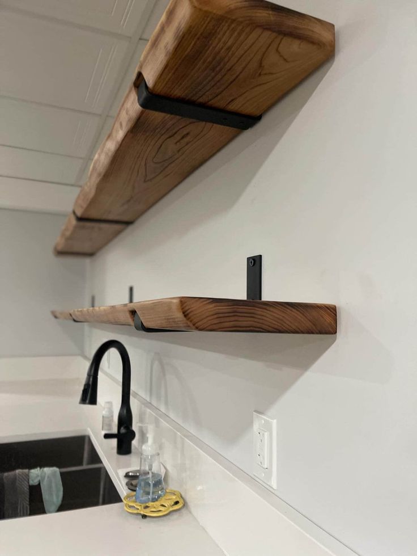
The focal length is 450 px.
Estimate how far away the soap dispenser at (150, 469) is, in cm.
112.2
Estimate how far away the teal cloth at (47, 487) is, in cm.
147.4
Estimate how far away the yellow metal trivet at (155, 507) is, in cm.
106.2
